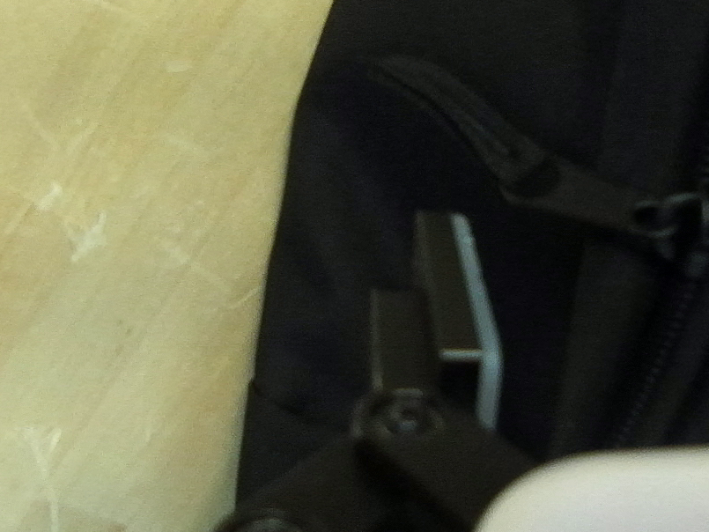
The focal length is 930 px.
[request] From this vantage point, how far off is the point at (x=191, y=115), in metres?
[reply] 0.234 m
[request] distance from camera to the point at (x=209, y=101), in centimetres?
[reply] 23.5 cm
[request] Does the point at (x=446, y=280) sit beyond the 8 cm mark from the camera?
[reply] Yes
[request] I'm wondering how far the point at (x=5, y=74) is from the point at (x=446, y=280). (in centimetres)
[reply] 13.5 cm
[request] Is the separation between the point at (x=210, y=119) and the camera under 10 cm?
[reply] No
